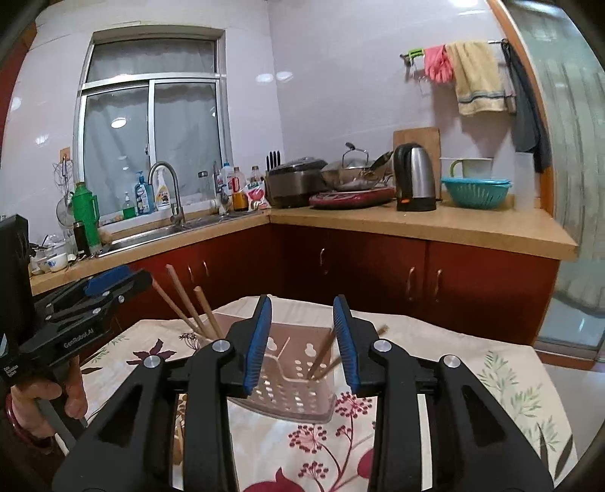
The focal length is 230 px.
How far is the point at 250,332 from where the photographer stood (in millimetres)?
91

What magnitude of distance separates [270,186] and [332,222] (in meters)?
0.570

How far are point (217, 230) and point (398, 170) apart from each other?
28.34 inches

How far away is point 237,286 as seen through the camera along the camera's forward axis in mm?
996

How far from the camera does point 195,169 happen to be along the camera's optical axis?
1492 millimetres

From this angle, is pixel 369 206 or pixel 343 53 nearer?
pixel 369 206

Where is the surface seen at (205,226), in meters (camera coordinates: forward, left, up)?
(0.916, 0.410, 0.073)

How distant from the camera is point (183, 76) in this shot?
1202 millimetres

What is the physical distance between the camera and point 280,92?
1.593 metres

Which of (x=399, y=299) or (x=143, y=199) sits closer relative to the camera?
(x=399, y=299)

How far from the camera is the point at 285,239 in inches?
40.28

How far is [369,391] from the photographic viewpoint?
6.5 centimetres

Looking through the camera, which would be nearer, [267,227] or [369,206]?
[369,206]

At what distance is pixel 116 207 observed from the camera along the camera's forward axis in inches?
46.11

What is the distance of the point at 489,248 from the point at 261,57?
2036 mm

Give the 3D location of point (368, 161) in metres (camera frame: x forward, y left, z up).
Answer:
(0.875, -0.262, 0.333)

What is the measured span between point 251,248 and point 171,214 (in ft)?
2.143

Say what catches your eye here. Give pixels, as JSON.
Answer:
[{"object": "holder", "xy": [291, 379]}, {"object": "table", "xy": [503, 382]}]
